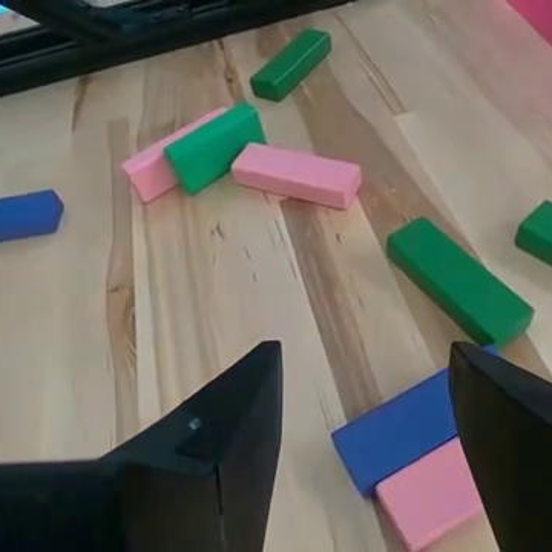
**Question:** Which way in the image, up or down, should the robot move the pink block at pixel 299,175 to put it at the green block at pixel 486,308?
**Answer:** down

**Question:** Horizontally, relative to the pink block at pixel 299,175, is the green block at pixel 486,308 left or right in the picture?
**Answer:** right

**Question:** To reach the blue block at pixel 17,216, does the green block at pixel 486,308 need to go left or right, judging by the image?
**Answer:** left

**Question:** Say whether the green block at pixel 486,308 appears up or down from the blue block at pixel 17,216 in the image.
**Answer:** down

